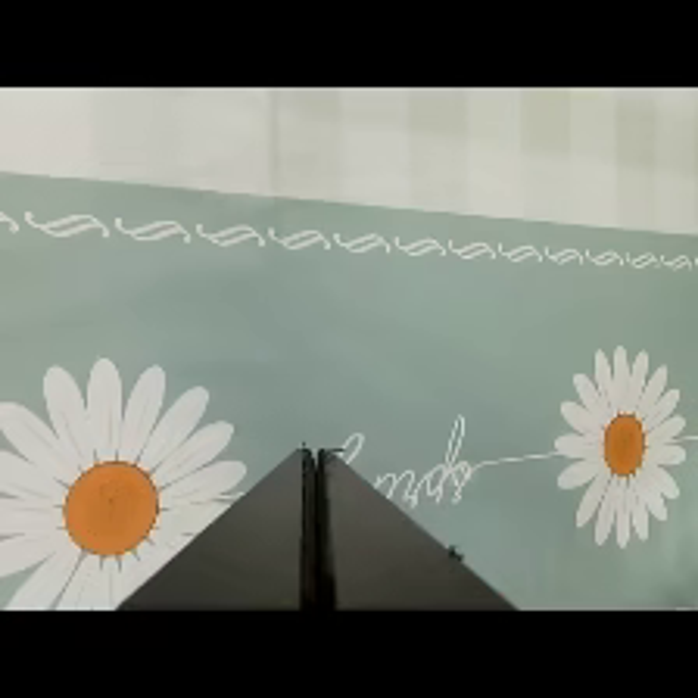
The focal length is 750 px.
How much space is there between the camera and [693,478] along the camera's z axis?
0.489m

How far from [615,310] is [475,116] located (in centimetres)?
14.8

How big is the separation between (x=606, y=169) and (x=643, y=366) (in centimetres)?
12.3

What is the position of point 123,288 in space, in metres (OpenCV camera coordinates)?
(-0.082, -0.030, 0.304)

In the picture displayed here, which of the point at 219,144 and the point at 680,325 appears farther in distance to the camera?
the point at 680,325

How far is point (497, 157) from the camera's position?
15.98 inches

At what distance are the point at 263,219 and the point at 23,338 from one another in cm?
11.5

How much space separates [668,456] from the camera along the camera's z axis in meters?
0.476

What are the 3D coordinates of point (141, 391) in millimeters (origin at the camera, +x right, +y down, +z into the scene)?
(-75, 12, 308)

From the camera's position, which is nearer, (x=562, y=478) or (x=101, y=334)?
(x=101, y=334)

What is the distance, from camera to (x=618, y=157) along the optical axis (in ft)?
1.490

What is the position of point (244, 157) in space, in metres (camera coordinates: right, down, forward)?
(-0.036, -0.090, 0.332)

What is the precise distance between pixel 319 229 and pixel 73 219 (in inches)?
4.40

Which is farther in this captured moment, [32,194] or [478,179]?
[478,179]

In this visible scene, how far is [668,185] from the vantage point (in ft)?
1.564

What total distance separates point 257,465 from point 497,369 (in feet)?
0.487

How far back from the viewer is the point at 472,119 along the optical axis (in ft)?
1.303

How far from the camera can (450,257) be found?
0.390 meters

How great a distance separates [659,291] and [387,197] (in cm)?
21.0

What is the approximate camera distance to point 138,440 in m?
0.307

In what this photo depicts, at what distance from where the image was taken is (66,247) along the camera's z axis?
0.963ft
